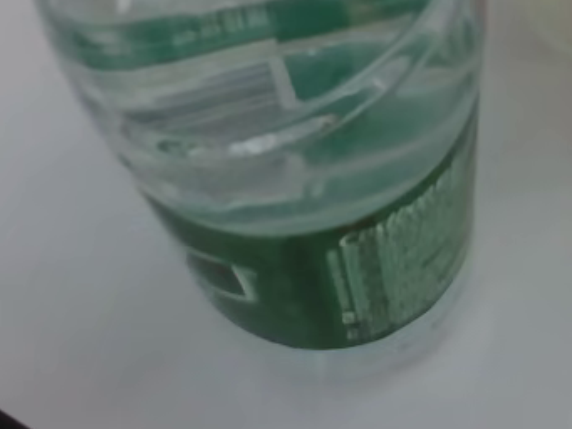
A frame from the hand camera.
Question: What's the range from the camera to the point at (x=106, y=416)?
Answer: Its depth is about 22.1 centimeters.

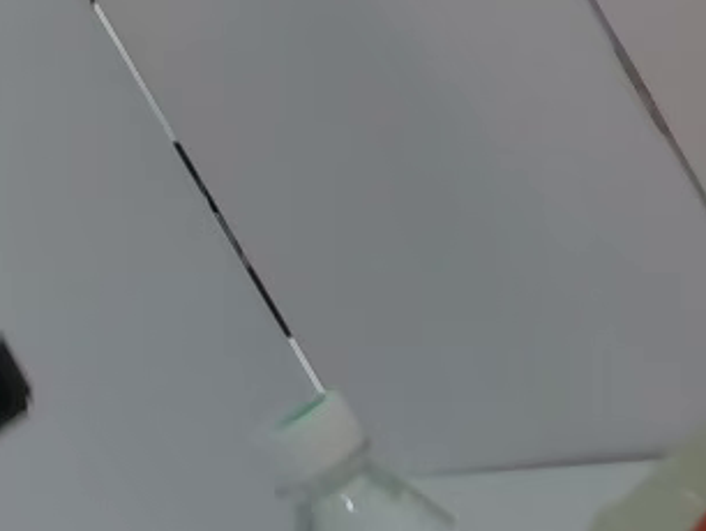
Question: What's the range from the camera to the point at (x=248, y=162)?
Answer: Its depth is about 95.9 centimeters.

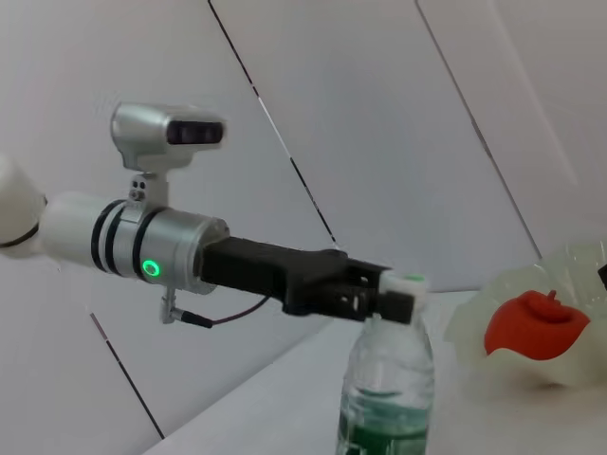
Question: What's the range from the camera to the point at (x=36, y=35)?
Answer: Its depth is about 87.0 centimeters.

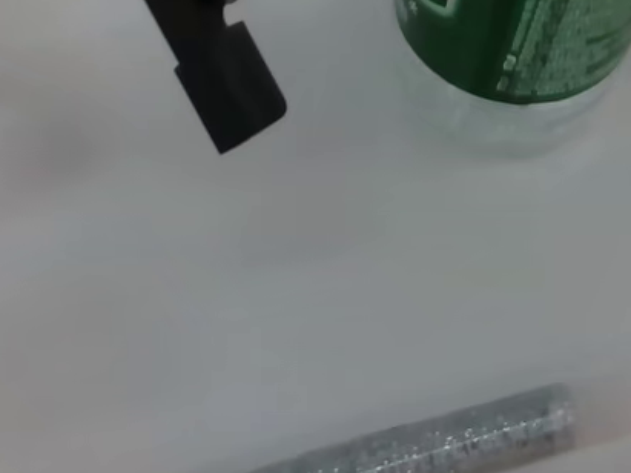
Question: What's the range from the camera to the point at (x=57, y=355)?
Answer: Its depth is about 21.8 centimeters.

